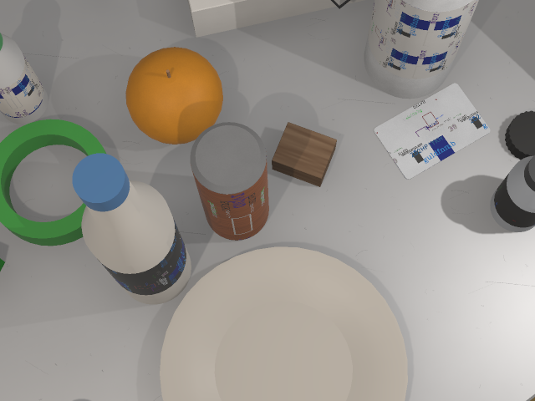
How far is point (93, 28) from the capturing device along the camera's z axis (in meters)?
0.784

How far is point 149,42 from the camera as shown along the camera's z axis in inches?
30.67

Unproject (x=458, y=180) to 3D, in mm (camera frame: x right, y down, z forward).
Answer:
(161, -17, 736)

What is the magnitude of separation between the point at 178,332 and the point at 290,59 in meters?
0.259

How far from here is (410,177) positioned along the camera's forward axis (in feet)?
2.417

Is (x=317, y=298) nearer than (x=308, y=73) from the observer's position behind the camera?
Yes

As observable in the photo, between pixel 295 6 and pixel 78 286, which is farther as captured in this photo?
pixel 295 6

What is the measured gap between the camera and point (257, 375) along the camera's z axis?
0.687 meters

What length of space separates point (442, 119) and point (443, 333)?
0.603 feet

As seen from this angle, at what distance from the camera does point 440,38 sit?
0.656m

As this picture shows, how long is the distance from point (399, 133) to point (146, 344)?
0.275 meters

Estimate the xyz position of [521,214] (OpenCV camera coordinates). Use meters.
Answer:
(0.197, 0.011, 0.679)

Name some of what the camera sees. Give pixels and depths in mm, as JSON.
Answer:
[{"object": "bottle", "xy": [131, 230], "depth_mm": 549}]

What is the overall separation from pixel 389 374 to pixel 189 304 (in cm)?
16.5

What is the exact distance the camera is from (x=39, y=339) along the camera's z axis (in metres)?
0.702

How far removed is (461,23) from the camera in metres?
0.646

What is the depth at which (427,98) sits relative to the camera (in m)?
0.758

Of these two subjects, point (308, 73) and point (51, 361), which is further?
point (308, 73)
